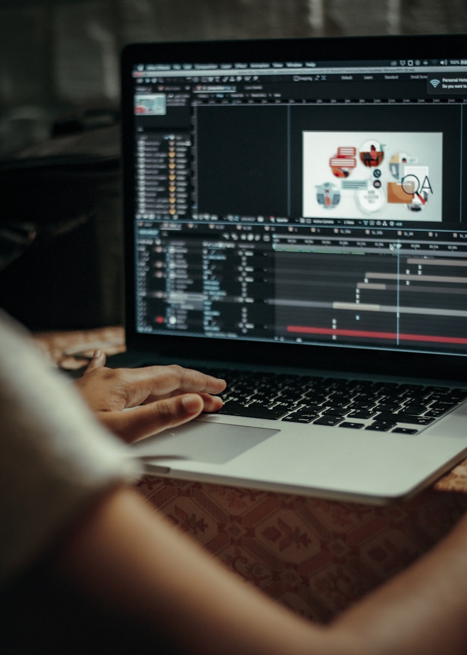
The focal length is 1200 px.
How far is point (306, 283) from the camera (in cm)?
122.7
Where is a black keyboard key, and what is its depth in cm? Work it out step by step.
Pixel: (250, 411)
Edges: (219, 409), (283, 414)
Span in the image = sqrt((283 - 219)^2 + (414 - 409)^2) = 64 px
True span: about 5.9 cm
Depth = focal length * true span / span in the image = 1200 * 5.9 / 64 = 110.6 cm
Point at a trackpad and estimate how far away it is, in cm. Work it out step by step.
Pixel: (202, 441)
Edges: (131, 448), (278, 431)
Span in the image = sqrt((278 - 131)^2 + (448 - 431)^2) = 148 px
True span: about 12.6 cm
Depth = focal length * true span / span in the image = 1200 * 12.6 / 148 = 102.2 cm
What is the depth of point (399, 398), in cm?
112.7
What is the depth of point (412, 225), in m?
1.171
